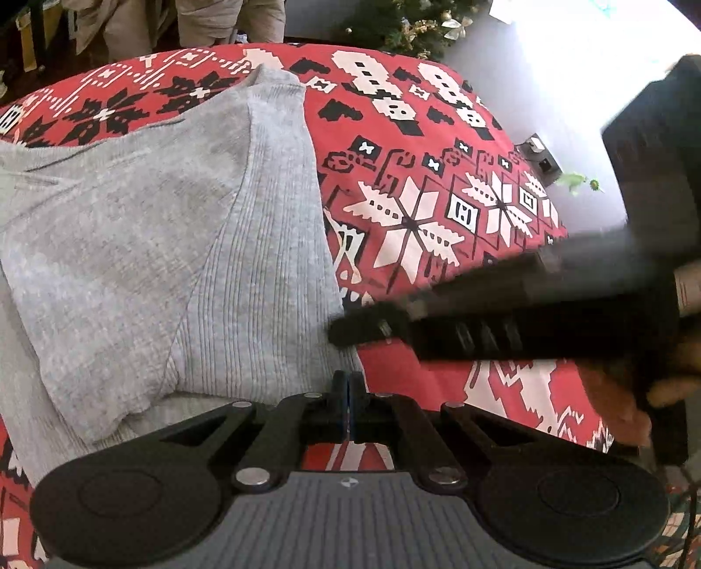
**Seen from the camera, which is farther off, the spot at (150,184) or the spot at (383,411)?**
spot at (150,184)

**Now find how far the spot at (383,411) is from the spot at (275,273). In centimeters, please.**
9.2

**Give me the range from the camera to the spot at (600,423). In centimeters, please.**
27.2

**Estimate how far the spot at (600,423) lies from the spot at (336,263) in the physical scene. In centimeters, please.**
34.3

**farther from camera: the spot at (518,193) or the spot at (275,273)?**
spot at (518,193)

